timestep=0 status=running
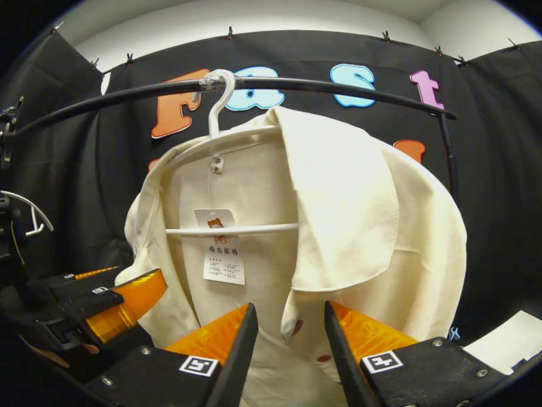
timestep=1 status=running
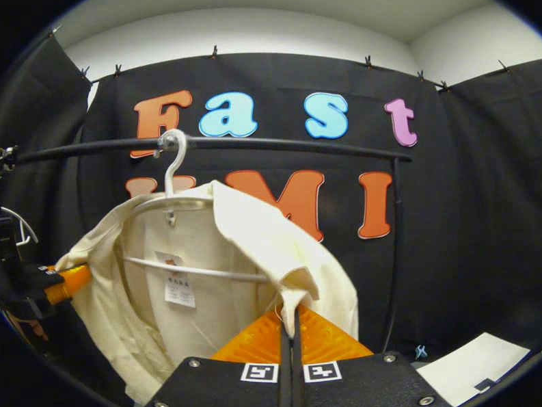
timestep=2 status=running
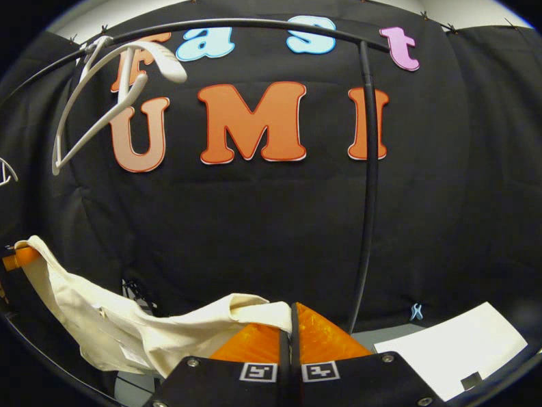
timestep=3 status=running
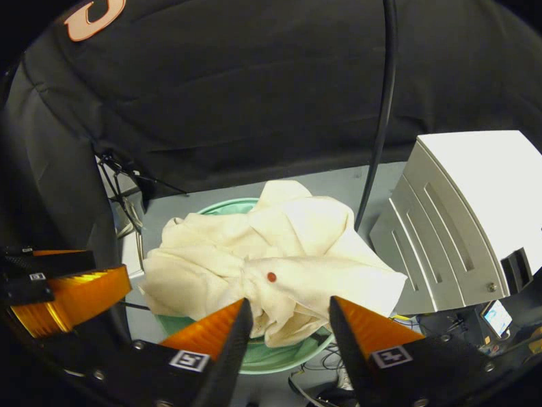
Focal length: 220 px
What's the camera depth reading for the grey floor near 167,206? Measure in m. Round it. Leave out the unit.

1.17

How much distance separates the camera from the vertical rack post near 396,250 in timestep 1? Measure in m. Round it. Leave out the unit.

0.43

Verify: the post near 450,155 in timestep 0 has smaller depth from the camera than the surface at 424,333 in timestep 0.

Nope

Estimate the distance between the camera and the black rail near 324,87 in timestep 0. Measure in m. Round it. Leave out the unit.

0.25

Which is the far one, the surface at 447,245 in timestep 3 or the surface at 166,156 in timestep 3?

surface at 166,156 in timestep 3

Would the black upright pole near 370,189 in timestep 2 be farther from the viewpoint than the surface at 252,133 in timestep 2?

Nope

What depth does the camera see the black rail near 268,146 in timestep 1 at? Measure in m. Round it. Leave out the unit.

0.32

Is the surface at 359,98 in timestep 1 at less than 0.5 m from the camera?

Nope

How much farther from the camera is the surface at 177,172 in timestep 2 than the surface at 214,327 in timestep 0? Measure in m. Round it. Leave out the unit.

0.65

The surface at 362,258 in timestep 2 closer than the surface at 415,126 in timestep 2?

Yep

